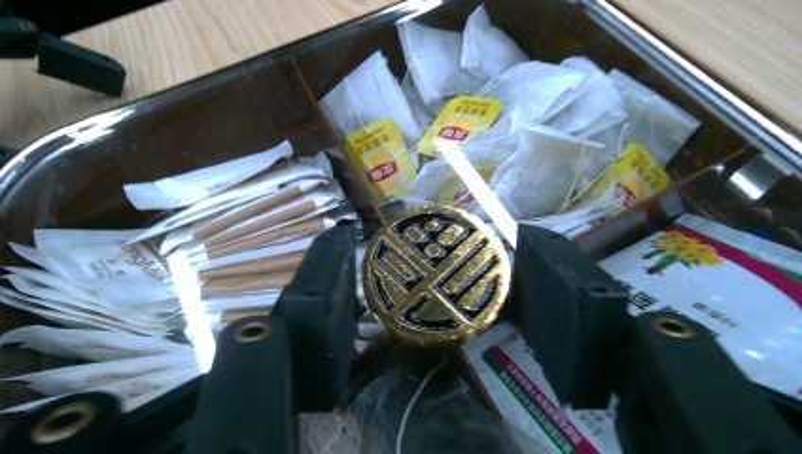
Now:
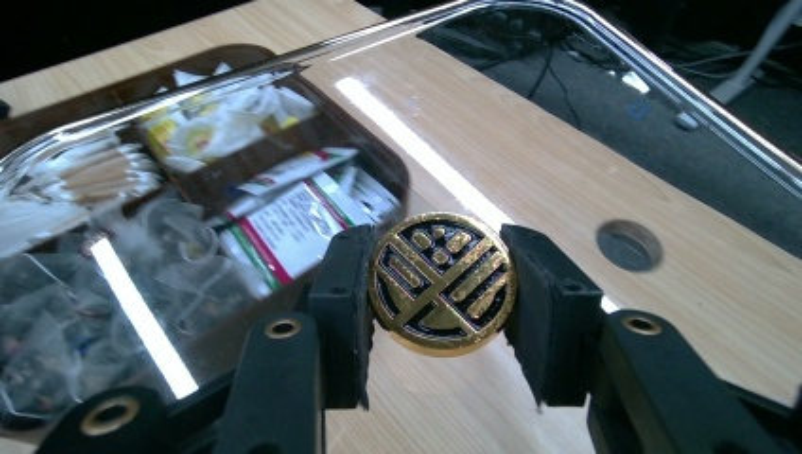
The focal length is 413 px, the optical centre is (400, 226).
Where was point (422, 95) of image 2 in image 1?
out of view
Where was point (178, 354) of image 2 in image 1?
out of view
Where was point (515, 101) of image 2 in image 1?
out of view
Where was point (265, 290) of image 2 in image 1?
out of view
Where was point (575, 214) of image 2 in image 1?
out of view
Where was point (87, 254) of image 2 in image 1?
out of view
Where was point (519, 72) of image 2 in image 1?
hidden
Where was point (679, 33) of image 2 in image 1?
out of view
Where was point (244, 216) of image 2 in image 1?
out of view
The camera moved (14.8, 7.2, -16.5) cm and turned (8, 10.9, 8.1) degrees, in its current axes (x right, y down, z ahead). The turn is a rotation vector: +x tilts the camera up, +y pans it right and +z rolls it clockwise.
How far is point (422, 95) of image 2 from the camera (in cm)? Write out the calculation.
In image 1: out of view, so can't triangulate
Depth by eye ≈ 43.1 cm
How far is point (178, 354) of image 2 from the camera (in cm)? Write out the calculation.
In image 1: out of view, so can't triangulate
Depth by eye ≈ 21.0 cm
